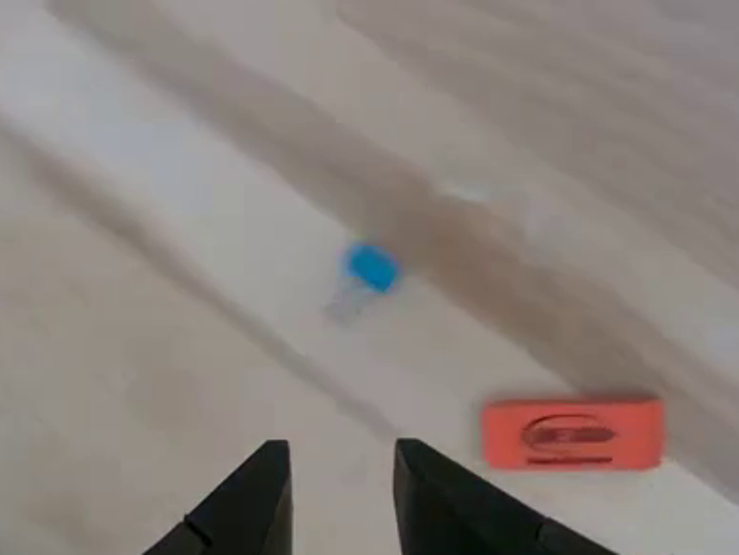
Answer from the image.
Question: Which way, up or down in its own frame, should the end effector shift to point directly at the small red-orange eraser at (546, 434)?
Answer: Down

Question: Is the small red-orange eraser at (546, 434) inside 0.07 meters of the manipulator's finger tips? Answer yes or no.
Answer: No

